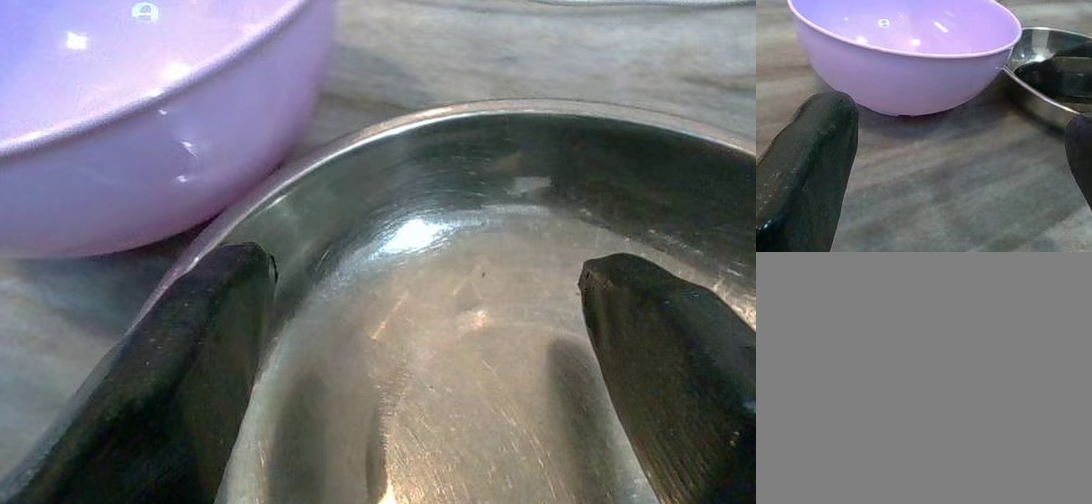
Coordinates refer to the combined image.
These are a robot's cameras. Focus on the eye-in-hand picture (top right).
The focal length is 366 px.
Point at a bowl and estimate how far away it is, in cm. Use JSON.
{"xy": [903, 37], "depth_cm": 29.0}
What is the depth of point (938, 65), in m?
0.176
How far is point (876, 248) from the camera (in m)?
0.152
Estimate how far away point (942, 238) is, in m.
0.162
